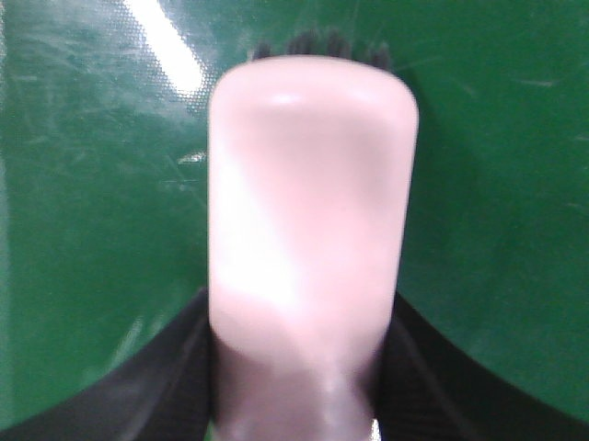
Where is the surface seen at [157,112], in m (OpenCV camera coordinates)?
(-0.045, -0.031, 0.150)

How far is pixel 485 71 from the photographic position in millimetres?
143

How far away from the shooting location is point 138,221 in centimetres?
16.2

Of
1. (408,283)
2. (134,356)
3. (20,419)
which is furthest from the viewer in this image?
(20,419)

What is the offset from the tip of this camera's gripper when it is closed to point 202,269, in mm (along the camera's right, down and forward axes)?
(-33, -7, 46)

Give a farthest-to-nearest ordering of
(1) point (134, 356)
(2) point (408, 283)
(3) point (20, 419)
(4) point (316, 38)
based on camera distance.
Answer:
(3) point (20, 419) > (2) point (408, 283) > (4) point (316, 38) > (1) point (134, 356)

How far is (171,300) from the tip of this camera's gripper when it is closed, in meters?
0.069

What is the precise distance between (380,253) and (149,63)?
9.6cm

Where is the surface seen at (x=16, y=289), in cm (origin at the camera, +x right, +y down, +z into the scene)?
(-10.4, 3.1, 17.2)

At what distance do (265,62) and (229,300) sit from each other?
52 mm

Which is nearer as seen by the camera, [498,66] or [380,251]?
[380,251]

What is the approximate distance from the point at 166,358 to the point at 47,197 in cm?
10.2

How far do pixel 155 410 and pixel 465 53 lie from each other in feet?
0.422

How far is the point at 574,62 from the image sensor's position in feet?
0.461

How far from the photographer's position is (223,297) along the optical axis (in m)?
0.104

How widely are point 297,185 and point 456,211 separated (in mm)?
85

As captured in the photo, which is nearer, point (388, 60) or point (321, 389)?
point (321, 389)

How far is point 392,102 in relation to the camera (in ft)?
0.305

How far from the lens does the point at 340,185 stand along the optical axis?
0.093 meters

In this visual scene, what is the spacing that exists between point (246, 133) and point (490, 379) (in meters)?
0.063

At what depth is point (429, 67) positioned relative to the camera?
143 mm

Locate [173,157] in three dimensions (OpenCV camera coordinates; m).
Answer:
(-0.041, -0.017, 0.154)

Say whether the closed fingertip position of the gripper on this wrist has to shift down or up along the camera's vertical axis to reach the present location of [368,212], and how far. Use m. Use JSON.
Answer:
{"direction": "up", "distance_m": 0.029}

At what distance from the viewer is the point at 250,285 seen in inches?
3.92

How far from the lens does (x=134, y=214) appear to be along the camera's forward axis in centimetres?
16.1

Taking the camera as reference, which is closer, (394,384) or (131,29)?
(394,384)

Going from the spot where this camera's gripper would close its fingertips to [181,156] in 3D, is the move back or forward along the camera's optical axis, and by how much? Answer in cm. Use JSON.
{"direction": "forward", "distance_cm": 3.3}
